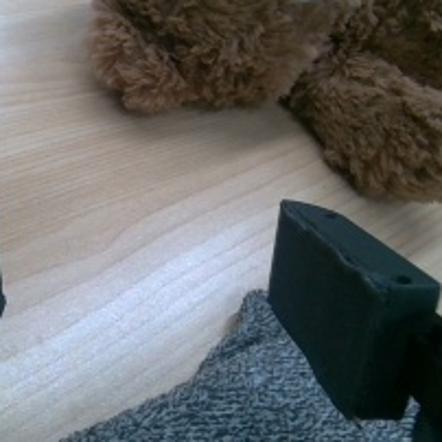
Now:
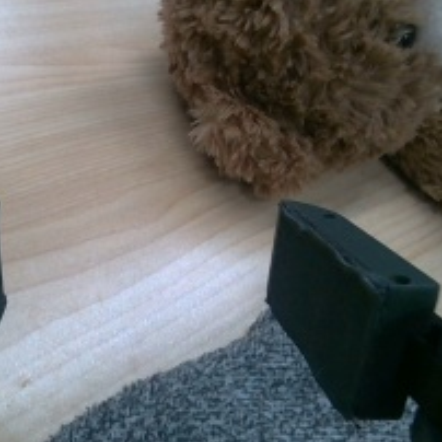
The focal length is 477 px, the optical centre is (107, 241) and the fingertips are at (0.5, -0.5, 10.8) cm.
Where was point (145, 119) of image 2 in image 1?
[95, 138]
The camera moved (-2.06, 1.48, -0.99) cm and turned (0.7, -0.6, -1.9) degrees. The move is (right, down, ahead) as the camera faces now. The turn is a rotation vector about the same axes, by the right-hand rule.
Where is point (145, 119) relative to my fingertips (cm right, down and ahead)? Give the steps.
Match in image 1: (95, 138)
Lens distortion: small
Without the rotation = (95, 138) rotated by (-0.7, 0.6, 1.9) degrees = (103, 144)
Shift in x = 103 - 145 = -42 px
Pixels from centre = 103 - 107 = -4 px
Depth = (focal length * move right - pixels from centre * move ahead) / shift = (477 * (-2.06) - (-4) * (-0.99)) / (-42) = (-982.62 - 3.96) / (-42) = -986.58 / (-42) = 23.5 cm
Right of the camera = (x - centre x) * depth / focal length = (145 - 107) * 23.5 / 477 = 1.9 cm
Down from the camera = (y - centre y) * depth / focal length = (119 - 241) * 23.5 / 477 = -6.0 cm
From the fingertips = (right, down, depth) - fingertips = (1.9, -6.0, 23.5) - (0.5, -0.5, 10.8) = (1.4, -5.5, 12.7) cm
If I closed now, would that point be between the fingertips? no
